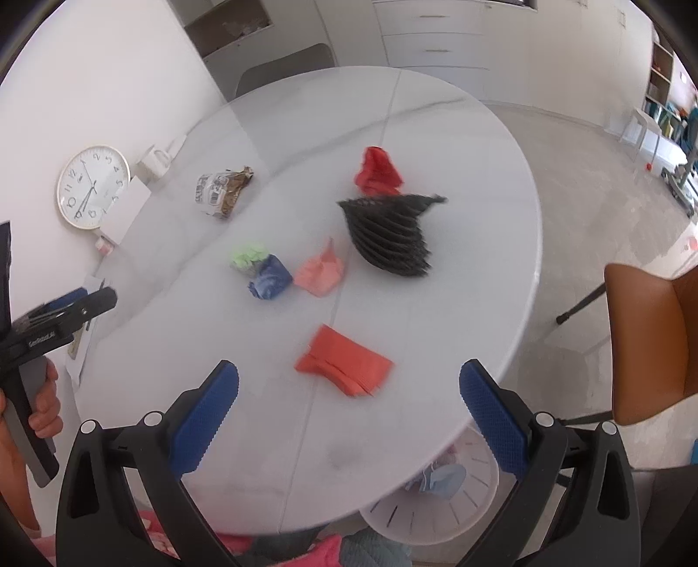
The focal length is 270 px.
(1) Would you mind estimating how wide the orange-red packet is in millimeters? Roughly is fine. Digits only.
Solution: 44
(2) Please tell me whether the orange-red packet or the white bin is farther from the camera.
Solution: white bin
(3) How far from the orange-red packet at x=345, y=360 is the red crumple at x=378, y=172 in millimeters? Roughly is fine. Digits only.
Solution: 227
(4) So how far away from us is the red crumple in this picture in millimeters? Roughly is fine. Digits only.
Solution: 315
